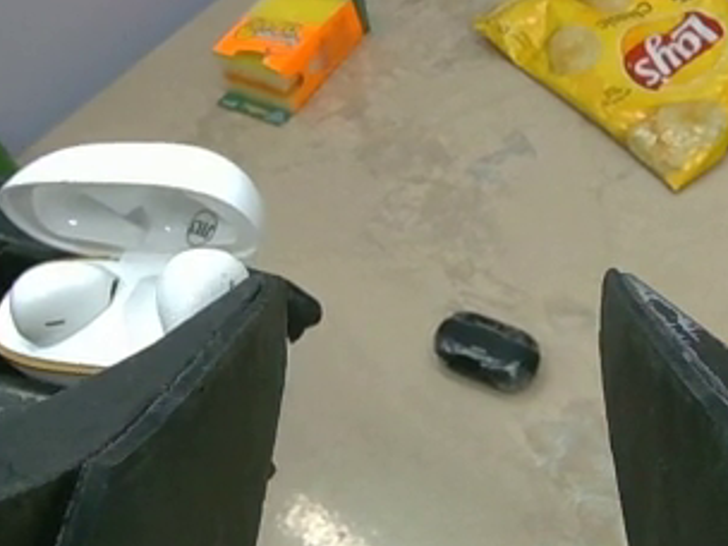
Report the depth value at the point at [686, 87]. Answer: about 66 centimeters
Report the depth value at the point at [429, 472]. Answer: about 55 centimeters
Report the depth value at the point at [640, 472]. Answer: about 12 centimeters
Report the depth value at the point at [185, 444]. Answer: about 10 centimeters
Report the depth value at the point at [652, 152]. Answer: about 65 centimeters
